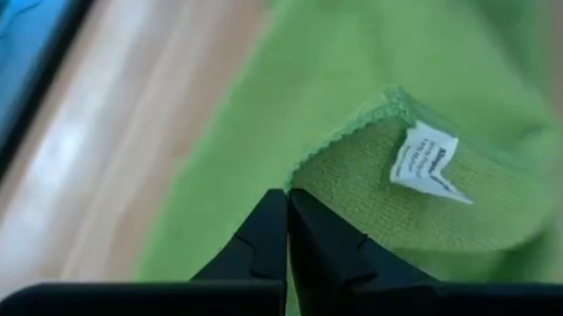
Along the viewing direction, how far away is the point at (70, 270), in centimeters? Reply in plain English. Answer: Close to 28.7 cm.
The point at (253, 140) is further than the point at (365, 265) by how much, in centimeters? Reply in plain English. Answer: 19.2 cm behind.
checking depth order, the point at (99, 136) or the point at (27, 6) nearer the camera? Reply in plain English. Answer: The point at (99, 136).
Which is further off, the point at (119, 50) or the point at (385, 280)? Reply in plain English. Answer: The more distant is the point at (119, 50).
How far is it from the point at (253, 140) over to the point at (385, 280), in centimeters? Reply in plain English. Answer: The distance is about 20.2 cm.
